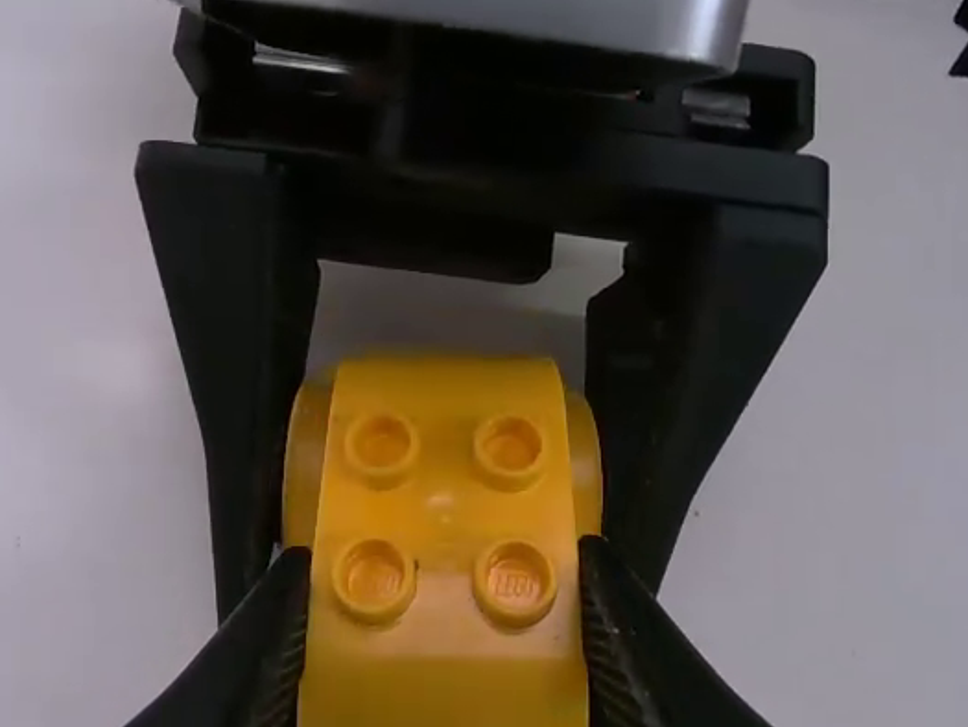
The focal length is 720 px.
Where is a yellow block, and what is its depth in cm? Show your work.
Location: (443, 497)
Edges: (314, 559), (576, 559)
Size in the image = 576 - 314 = 262 px
True size ~ 3.1 cm
Distance = focal length * true size / size in the image = 720 * 3.1 / 262 = 8.5 cm
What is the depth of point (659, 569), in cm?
12.0
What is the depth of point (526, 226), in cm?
14.7
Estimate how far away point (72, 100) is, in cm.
21.1
